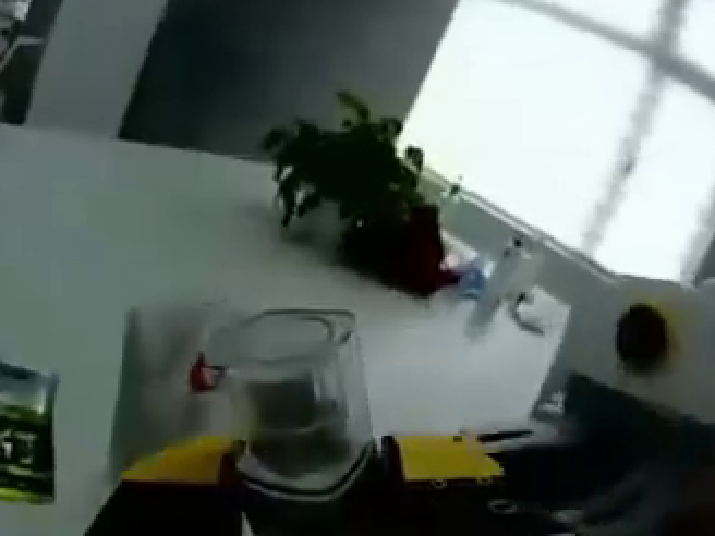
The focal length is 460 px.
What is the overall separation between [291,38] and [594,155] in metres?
2.012

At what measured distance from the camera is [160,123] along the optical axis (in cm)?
330.5

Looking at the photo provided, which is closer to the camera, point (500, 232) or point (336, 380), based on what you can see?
point (336, 380)

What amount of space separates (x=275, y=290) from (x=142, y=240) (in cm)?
23.9

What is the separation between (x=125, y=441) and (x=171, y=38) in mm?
3734

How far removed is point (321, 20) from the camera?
265.3 centimetres

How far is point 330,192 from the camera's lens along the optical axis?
98.7 cm

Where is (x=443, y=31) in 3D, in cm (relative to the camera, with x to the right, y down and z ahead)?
(52.0, -132.6, 235.7)

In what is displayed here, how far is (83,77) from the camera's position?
7.614ft

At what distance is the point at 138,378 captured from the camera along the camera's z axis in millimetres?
253

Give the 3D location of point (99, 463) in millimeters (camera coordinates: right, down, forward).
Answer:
(-210, 170, 320)

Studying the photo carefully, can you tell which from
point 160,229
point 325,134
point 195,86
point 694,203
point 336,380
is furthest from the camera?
point 195,86

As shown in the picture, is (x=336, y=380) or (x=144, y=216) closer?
(x=336, y=380)

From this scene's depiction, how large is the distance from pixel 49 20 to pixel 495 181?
2749 millimetres

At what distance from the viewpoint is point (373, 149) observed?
3.289ft

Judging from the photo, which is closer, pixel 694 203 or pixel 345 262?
pixel 345 262

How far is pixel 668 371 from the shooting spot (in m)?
0.139

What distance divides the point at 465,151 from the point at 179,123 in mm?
2152

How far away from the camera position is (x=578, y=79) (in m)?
2.088

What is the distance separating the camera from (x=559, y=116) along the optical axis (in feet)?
7.119

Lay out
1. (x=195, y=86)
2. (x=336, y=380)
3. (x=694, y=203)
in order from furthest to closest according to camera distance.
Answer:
1. (x=195, y=86)
2. (x=694, y=203)
3. (x=336, y=380)

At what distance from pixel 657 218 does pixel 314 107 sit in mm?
2097

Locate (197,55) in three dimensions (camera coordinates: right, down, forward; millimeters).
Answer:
(-1192, -1601, 3078)
